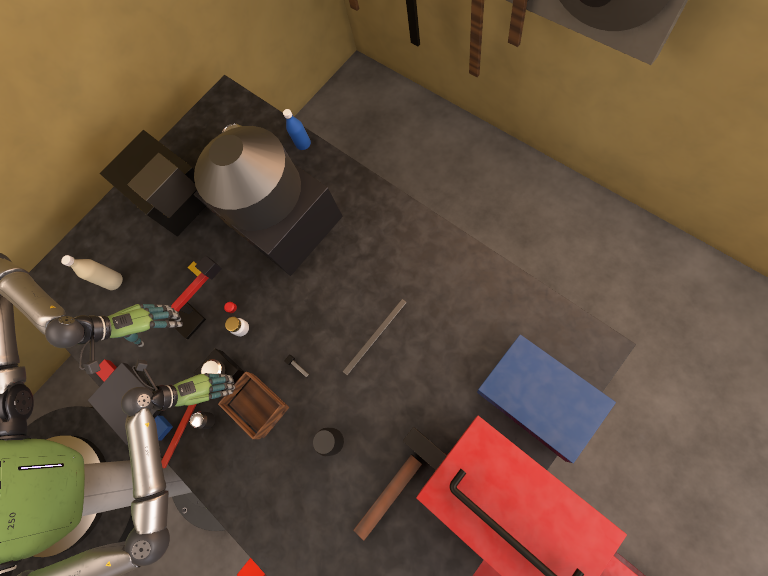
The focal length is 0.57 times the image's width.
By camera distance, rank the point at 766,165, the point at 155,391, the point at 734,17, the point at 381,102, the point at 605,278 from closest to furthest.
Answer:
the point at 155,391, the point at 734,17, the point at 766,165, the point at 605,278, the point at 381,102

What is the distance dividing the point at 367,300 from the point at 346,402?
0.332 metres

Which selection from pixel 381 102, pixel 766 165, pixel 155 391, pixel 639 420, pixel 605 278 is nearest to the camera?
pixel 155 391

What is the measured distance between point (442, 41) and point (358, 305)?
161.4 centimetres

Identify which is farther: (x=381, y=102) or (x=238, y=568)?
(x=381, y=102)

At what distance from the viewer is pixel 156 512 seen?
3.483 ft

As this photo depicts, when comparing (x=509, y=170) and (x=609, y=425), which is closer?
(x=609, y=425)

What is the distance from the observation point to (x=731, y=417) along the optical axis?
1976 mm

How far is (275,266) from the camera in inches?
62.01

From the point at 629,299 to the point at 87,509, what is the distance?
2.322 m

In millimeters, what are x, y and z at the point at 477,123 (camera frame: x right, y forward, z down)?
(545, 2628, -959)

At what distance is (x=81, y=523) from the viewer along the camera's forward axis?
6.681 ft

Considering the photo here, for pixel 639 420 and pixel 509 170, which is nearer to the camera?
pixel 639 420

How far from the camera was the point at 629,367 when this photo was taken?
2.101 m

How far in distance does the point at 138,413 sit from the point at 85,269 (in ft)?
2.221

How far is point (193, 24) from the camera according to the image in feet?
6.558

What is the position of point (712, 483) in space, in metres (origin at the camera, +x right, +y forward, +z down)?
(1.393, 1.912, 0.829)

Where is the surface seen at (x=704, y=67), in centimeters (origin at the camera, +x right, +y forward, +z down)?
(109.8, 154.4, -75.5)

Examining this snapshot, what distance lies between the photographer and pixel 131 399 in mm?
1091

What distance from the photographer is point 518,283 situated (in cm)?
142.6

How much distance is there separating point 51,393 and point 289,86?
7.231ft

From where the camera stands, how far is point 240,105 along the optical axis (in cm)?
182.2

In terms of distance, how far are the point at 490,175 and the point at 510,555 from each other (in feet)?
6.365
